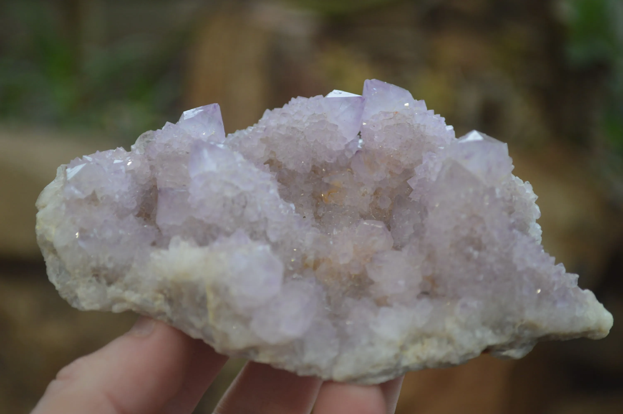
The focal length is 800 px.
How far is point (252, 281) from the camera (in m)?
0.148
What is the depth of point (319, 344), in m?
0.153
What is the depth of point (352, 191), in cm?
17.5
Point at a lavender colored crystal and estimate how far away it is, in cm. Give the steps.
Pixel: (316, 237)
Edges: (41, 211), (591, 294)
Apparent size = √((591 − 41)² + (294 − 211)²) = 556 px
Real size ≈ 11.2 cm
Distance from the camera = focal length × real size / apparent size = 800 × 11.2 / 556 = 16.1 cm
